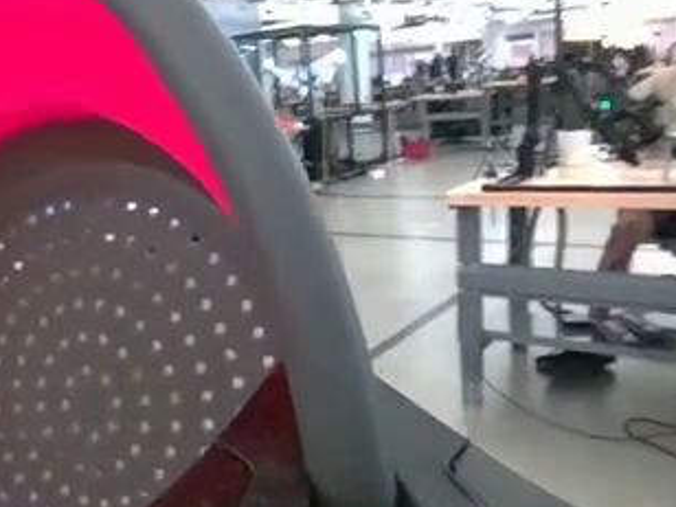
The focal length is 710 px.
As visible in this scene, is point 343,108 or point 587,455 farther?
point 343,108

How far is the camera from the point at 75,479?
156mm

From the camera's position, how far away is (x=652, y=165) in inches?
107.76

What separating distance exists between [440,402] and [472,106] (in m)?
3.31

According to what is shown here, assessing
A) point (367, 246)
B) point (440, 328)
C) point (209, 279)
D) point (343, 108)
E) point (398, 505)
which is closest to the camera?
point (398, 505)

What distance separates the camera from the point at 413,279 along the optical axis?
4535 millimetres

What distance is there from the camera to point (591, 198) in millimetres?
2433

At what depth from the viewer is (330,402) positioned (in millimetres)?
75

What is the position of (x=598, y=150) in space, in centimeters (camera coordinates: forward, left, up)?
(301.5, -103.3, 41.5)

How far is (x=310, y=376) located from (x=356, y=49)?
230.11 inches

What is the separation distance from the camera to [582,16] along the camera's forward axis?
3.57 meters

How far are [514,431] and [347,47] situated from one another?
3.85 m

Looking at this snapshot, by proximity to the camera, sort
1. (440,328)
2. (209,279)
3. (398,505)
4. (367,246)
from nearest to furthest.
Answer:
(398,505), (209,279), (440,328), (367,246)

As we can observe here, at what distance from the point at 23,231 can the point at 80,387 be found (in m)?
0.04

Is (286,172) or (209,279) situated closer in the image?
(286,172)

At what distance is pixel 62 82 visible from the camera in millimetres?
143

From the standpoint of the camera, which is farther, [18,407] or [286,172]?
[18,407]

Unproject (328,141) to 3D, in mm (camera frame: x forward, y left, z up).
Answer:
(5893, 102, 920)

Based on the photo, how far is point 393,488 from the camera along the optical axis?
0.227 feet

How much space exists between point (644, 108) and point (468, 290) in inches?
46.31

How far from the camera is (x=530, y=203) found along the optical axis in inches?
99.31

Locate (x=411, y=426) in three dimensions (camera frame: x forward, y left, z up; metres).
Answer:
(0.080, -0.008, -0.019)

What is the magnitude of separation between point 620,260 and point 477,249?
2.645 feet
